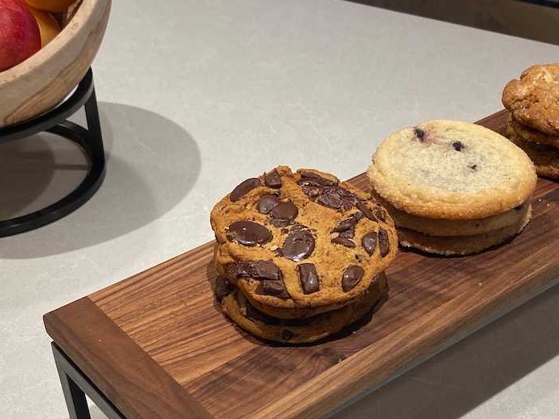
Operator: What's the camera's distance to the wooden serving board at x=418, y=314 (cm)?
Robot: 75.3 centimeters.
Operator: Of the chocolate chip cookie at x=300, y=242 and point x=445, y=414, which has the smaller depth?
Robot: The chocolate chip cookie at x=300, y=242.
Operator: I want to know how far point x=328, y=391 is from the camera. Report lengths in cm.
Robot: 70.5 centimeters.
Operator: I need to know if point x=279, y=400 is closer than 30 centimeters to the camera.
Robot: No.
Operator: Checking: how far is the chocolate chip cookie at x=300, y=242 from the wooden serving board at x=418, y=314 (cm)?
Robot: 8.1 centimeters.
